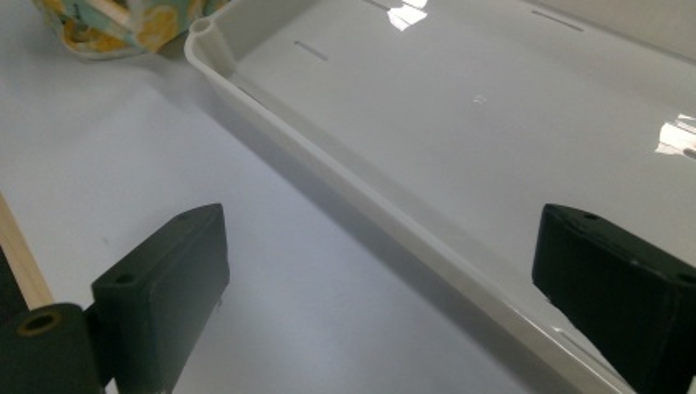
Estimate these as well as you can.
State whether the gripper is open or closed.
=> It is open.
I need to know: is the spot at pixel [445, 235] over 0.33 m from the camera? (yes/no)
=> no
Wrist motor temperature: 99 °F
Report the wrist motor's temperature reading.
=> 99 °F
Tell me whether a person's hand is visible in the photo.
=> No, there is no person's hand in view.
Estimate depth: the spot at [123, 28].
=> about 0.252 m
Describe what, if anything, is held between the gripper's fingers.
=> The gripper isn't holding anything.
